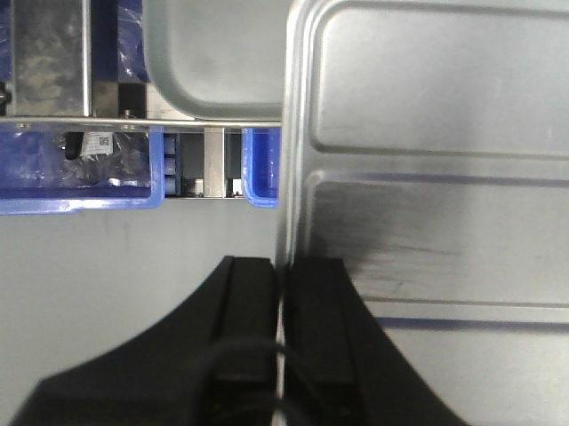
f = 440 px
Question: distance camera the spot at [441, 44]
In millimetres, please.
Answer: 116 millimetres

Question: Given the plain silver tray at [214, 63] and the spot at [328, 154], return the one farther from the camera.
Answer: the plain silver tray at [214, 63]

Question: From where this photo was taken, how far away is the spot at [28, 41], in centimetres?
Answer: 22.1 centimetres

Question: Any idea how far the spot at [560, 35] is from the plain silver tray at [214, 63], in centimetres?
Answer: 15.4 centimetres

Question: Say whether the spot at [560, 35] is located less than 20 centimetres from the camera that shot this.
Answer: yes

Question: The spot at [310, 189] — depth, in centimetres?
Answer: 12.1 centimetres

